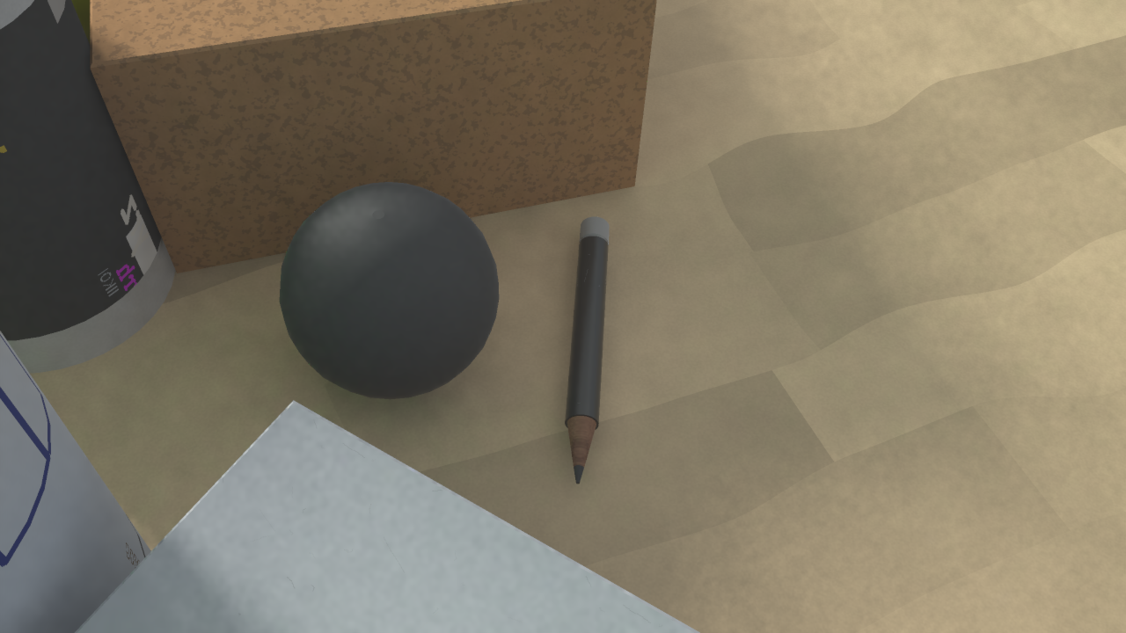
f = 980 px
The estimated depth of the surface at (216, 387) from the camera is 27.1 cm.
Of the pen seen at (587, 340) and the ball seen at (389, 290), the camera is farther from the pen.
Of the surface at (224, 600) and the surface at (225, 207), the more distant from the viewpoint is the surface at (225, 207).
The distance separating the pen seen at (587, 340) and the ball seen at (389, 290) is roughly 6.6 cm.
